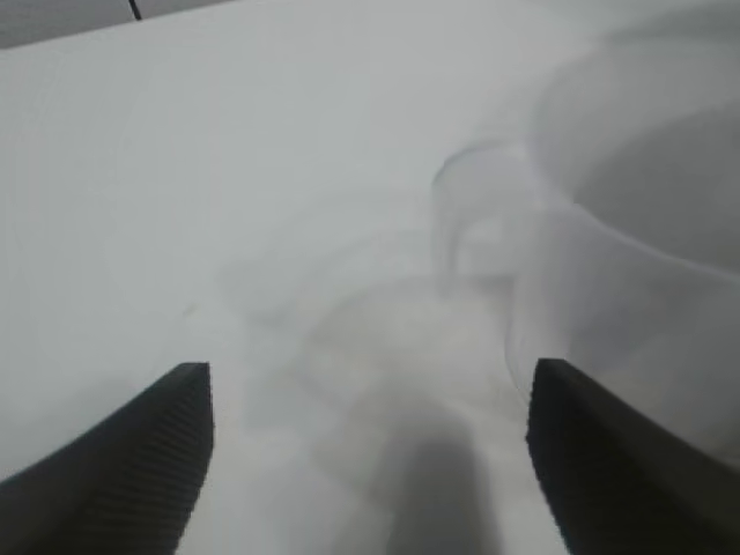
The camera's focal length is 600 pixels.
Question: Out of the spot at (328,53) and the spot at (363,417), which is closer in? Answer in JSON.
Answer: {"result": "spot at (363,417)"}

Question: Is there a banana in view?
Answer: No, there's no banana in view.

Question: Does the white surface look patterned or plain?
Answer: It looks plain, with only soft shadows and a faint small mark on it.

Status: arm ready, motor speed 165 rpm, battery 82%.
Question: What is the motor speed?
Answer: The motor speed is 165 rpm.

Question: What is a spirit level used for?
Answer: A spirit level is used to check whether a surface is perfectly horizontal or vertical.

Question: depth from camera for the spot at (602,290)
[metres] Answer in JSON.
Answer: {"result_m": 0.188}

Question: distance camera the spot at (641,222)
[metres] Answer in JSON.
Answer: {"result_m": 0.204}

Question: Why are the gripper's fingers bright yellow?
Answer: They aren't yellow; the gripper's fingers are dark, nearly black.

